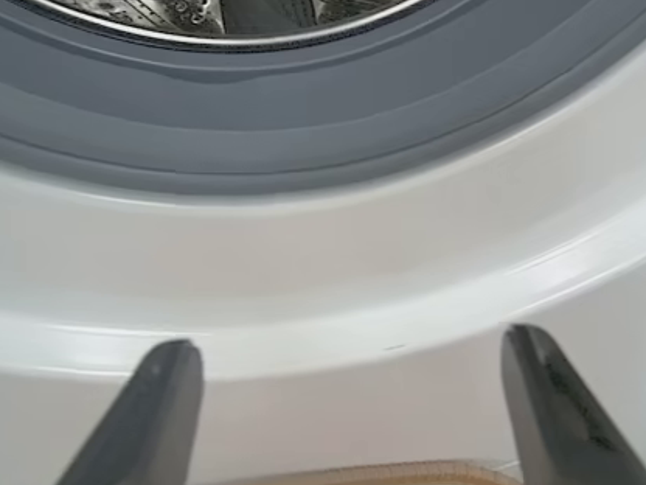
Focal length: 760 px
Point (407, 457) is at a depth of 0.39 metres.
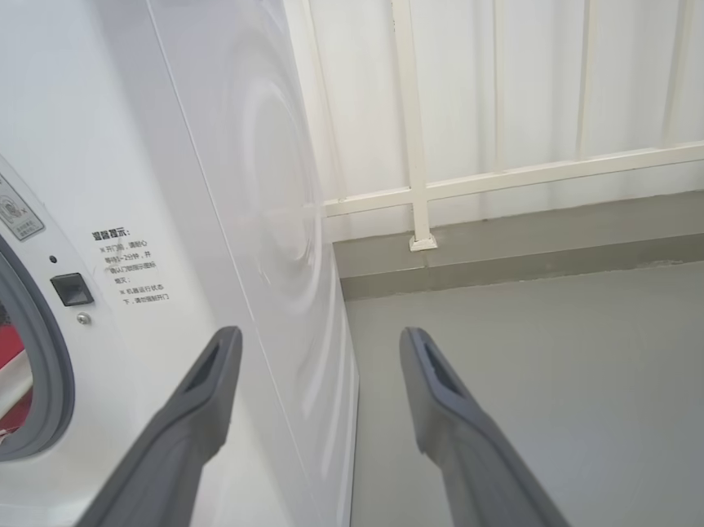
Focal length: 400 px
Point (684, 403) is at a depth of 0.66 metres.
